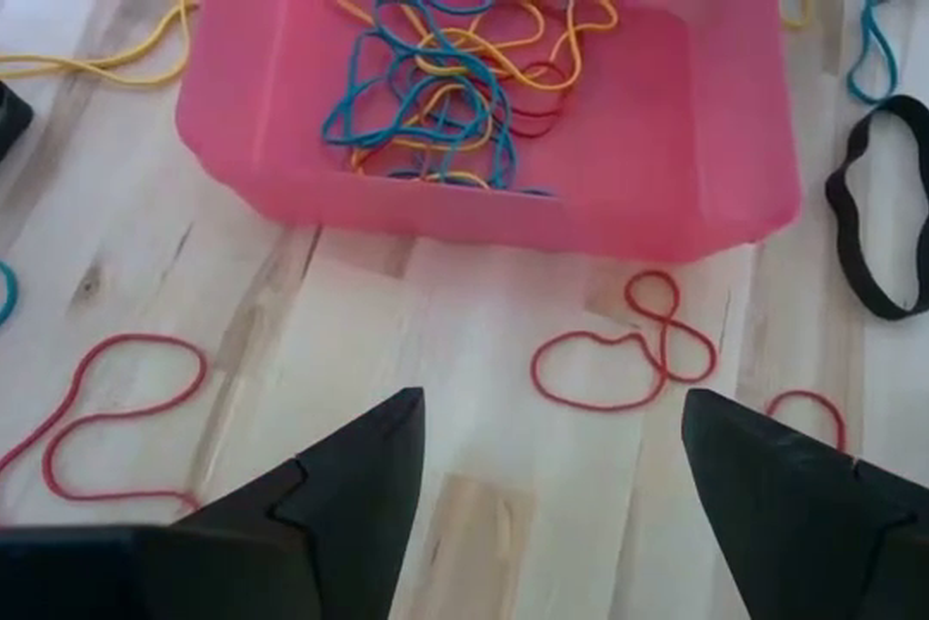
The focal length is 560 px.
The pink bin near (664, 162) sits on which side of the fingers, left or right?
right
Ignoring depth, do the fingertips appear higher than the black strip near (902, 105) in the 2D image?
no
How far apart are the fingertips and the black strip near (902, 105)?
375 mm
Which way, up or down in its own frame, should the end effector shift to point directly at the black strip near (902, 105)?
up
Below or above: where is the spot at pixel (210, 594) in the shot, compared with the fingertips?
below
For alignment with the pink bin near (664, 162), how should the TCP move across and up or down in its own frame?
right by 78 mm / up by 29 mm
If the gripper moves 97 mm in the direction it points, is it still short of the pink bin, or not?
yes
